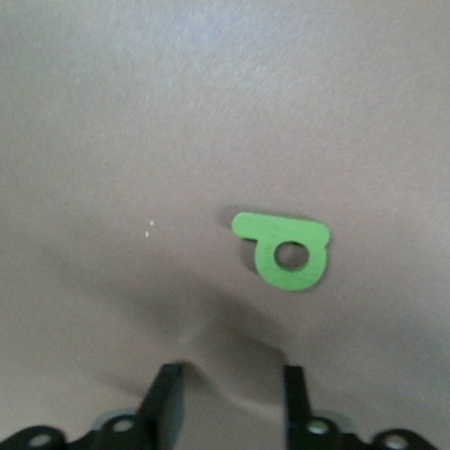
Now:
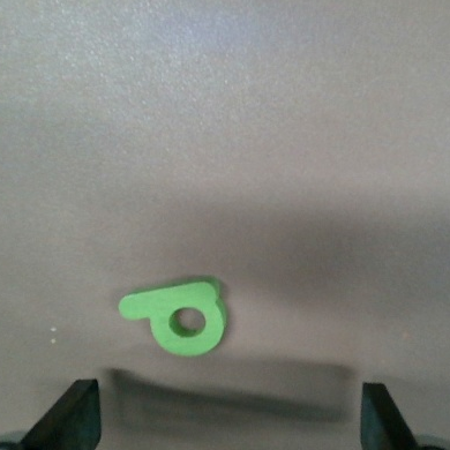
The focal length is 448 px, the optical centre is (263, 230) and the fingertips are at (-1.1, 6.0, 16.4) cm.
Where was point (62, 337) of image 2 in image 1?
[159, 233]
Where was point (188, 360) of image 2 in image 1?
[279, 293]
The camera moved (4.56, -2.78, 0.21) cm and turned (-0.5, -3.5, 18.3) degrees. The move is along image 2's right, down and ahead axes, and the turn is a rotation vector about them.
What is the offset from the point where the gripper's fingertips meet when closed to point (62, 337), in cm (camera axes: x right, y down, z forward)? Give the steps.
Same point in image 1: (159, 233)
Lens distortion: small
Without the rotation = (159, 233) rotated by (0.5, 3.5, -18.3) degrees = (193, 257)
Shift in x = 193 − 62 = 131 px
Pixels from centre = 193 − 263 = -70 px
Depth = (focal length × move right − pixels from centre × move ahead) ÷ shift = (448 × 4.56 − (-70) × 0.21) ÷ 131 = (2042.88 − (-14.7)) ÷ 131 = 2057.58 ÷ 131 = 15.7 cm
Right of the camera = (x − centre x) × depth ÷ focal length = (62 − 263) × 15.7 ÷ 448 = -7.0 cm
Down from the camera = (y − centre y) × depth ÷ focal length = (337 − 230) × 15.7 ÷ 448 = 3.7 cm
Offset = (right, down, depth) − fingertips = (-7.0, 3.7, 15.7) − (-1.1, 6.0, 16.4) = (-5.9, -2.3, -0.7) cm
Between the fingers? no
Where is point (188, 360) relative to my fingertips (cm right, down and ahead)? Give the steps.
Same point in image 1: (279, 293)
Lens distortion: small
Without the rotation = (279, 293) rotated by (0.5, 3.5, -18.3) degrees = (324, 277)
Shift in x = 324 − 188 = 136 px
Pixels from centre = 324 − 263 = 61 px
Depth = (focal length × move right − pixels from centre × move ahead) ÷ shift = (448 × 4.56 − 61 × 0.21) ÷ 136 = (2042.88 − 12.81) ÷ 136 = 2030.07 ÷ 136 = 14.9 cm
Right of the camera = (x − centre x) × depth ÷ focal length = (188 − 263) × 14.9 ÷ 448 = -2.5 cm
Down from the camera = (y − centre y) × depth ÷ focal length = (360 − 230) × 14.9 ÷ 448 = 4.3 cm
Offset = (right, down, depth) − fingertips = (-2.5, 4.3, 14.9) − (-1.1, 6.0, 16.4) = (-1.4, -1.7, -1.5) cm
Between the fingers? maybe
